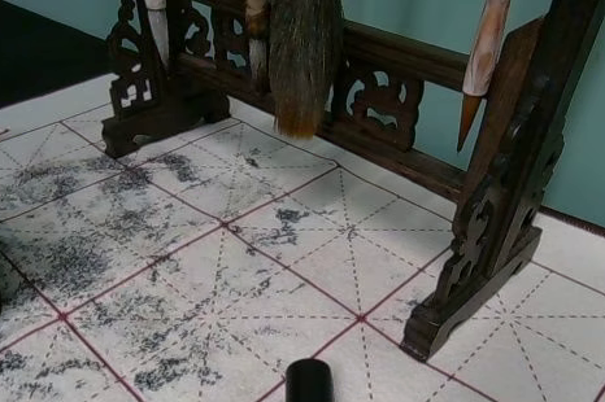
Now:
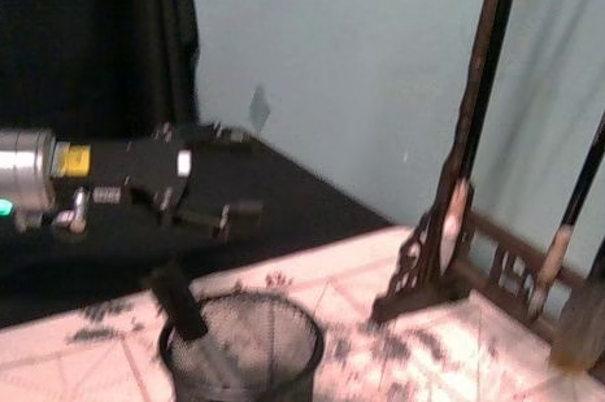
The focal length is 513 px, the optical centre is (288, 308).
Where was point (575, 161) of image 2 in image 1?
out of view
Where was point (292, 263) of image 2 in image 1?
[10, 114]
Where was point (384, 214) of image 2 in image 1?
hidden
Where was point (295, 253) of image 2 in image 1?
[17, 103]
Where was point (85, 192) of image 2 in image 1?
out of view
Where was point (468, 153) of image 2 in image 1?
out of view
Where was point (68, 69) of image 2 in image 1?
out of view
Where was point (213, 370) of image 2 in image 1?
out of view
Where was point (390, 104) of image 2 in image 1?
out of view
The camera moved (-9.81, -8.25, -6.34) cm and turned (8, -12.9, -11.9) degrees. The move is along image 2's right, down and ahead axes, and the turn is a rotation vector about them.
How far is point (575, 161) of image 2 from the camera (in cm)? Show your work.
Match in image 1: out of view, so can't triangulate
Estimated depth ≈ 41.5 cm
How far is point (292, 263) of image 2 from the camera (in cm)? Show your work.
Match in image 1: (10, 114)
Lens distortion: small
With the camera's turn undone = (10, 114) rotated by (-8, 12.9, 11.9) degrees = (185, 169)
Shift in x = 185 - 292 = -107 px
Pixels from centre = 185 - 288 = -103 px
Depth = (focal length · move right - pixels from centre · move ahead) / shift = (513 · (-9.81) - (-103) · (-6.34)) / (-107) = (-5032.53 - 653.02) / (-107) = -5685.55 / (-107) = 53.1 cm
